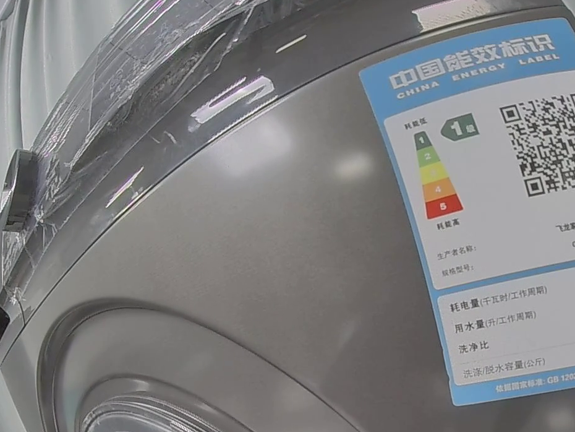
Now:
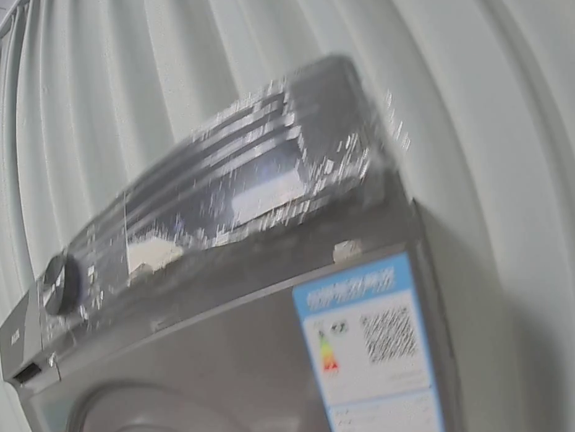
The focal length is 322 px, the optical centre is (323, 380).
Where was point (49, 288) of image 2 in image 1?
[5, 199]
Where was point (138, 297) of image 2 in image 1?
[103, 159]
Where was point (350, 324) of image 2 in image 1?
[482, 120]
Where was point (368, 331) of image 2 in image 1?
[518, 134]
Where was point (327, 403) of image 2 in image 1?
[433, 288]
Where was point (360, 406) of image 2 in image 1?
[502, 289]
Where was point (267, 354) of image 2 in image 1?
[309, 199]
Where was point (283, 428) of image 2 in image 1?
[337, 350]
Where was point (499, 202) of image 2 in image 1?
hidden
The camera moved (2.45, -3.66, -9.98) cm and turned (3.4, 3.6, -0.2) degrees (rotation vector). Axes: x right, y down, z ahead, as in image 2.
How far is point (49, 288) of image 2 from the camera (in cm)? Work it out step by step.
Same point in image 1: (5, 199)
Lens distortion: too large to triangulate
Estimated depth ≈ 24.7 cm
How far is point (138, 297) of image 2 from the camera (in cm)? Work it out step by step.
Same point in image 1: (103, 159)
Lens distortion: too large to triangulate
Estimated depth ≈ 21.5 cm
